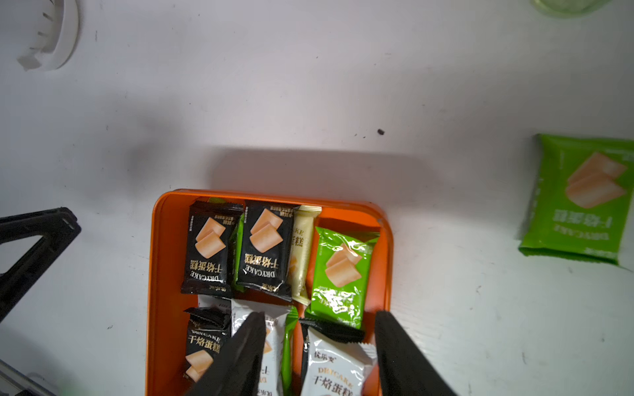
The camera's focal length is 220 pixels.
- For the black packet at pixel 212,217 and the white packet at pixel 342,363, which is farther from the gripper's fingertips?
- the black packet
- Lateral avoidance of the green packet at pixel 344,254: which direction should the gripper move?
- left
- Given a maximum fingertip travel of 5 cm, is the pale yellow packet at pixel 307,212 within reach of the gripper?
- no
